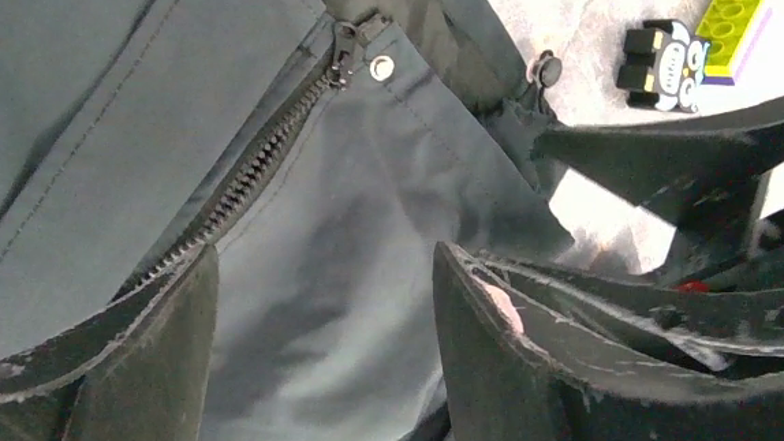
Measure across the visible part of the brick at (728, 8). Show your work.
True span: about 3.4 cm
Edge pixels: (710, 0), (758, 21)
Apparent span = sqrt((758 - 710)^2 + (21 - 0)^2) = 52 px
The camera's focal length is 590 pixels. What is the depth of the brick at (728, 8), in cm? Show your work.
Distance from the camera = focal length * true span / apparent span = 590 * 3.4 / 52 = 38.6 cm
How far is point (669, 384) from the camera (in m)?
0.06
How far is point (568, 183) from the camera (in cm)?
34.9
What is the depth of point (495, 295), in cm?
10.6
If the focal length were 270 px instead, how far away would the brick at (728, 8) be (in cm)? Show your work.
Distance from the camera = focal length * true span / apparent span = 270 * 3.4 / 52 = 17.7 cm
